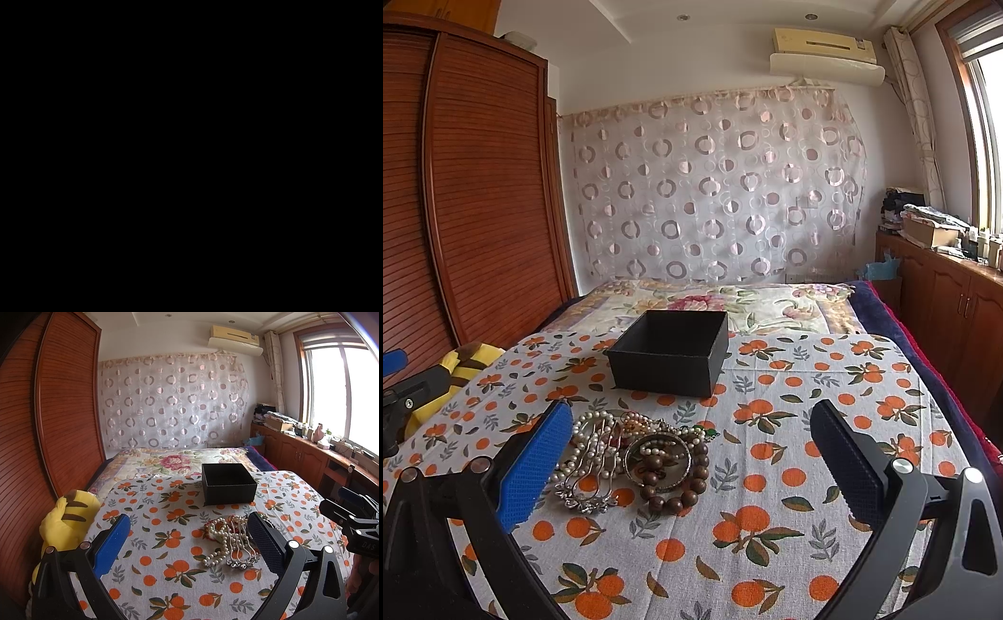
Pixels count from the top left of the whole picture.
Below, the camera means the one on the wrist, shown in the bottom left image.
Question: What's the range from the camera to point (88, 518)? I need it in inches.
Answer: approx. 17.3 inches

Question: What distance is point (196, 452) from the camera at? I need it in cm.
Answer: approx. 146.2 centimeters

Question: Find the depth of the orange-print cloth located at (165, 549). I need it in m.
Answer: approx. 0.244 meters

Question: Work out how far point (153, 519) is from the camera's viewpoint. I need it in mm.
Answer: approx. 314 millimeters

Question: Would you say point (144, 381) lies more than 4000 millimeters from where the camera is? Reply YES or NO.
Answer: NO

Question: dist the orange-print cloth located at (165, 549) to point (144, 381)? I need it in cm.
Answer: approx. 221.9 centimeters

